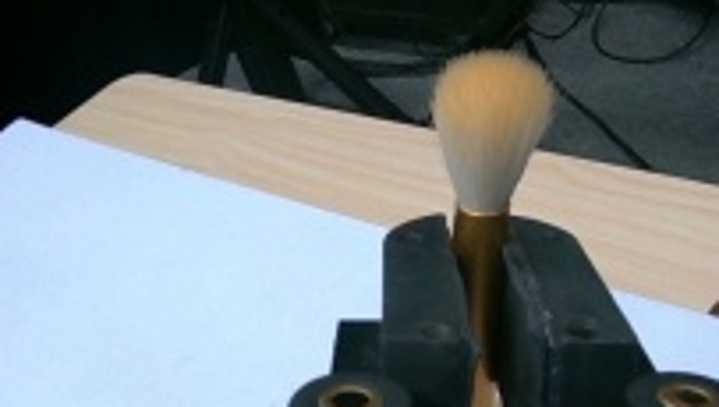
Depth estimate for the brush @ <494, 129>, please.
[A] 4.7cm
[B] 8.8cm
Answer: B
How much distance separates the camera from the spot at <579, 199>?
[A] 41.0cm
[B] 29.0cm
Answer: A
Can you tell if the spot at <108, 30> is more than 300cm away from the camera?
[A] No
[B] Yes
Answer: A
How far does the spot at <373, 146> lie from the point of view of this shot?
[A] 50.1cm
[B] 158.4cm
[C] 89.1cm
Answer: A
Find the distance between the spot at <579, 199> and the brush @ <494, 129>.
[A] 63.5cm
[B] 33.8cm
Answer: B
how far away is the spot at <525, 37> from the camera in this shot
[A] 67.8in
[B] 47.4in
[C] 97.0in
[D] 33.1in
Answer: A
